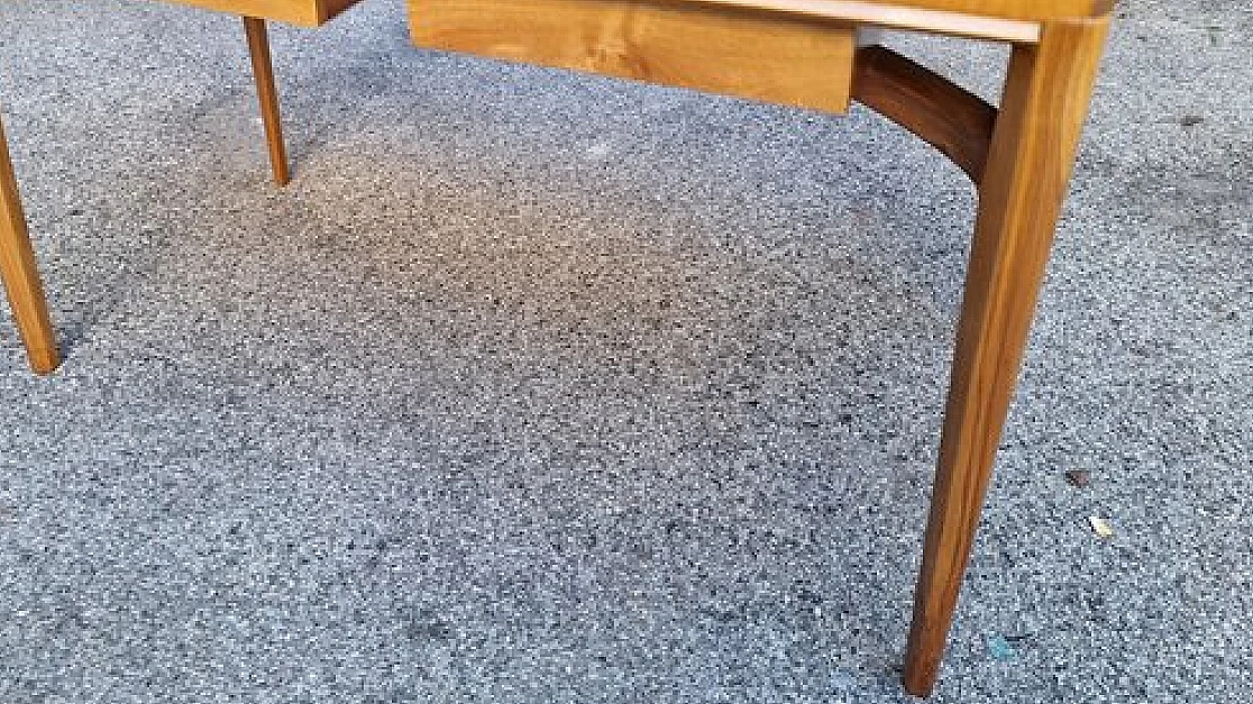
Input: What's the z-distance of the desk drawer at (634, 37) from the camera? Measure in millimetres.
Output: 1658 mm.
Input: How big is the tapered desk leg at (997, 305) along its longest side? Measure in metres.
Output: 0.64 m.
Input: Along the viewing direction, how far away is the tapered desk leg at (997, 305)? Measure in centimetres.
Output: 161 cm.
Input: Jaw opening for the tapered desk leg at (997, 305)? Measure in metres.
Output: 0.06 m.
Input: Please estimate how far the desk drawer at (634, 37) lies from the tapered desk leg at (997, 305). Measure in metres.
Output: 0.42 m.
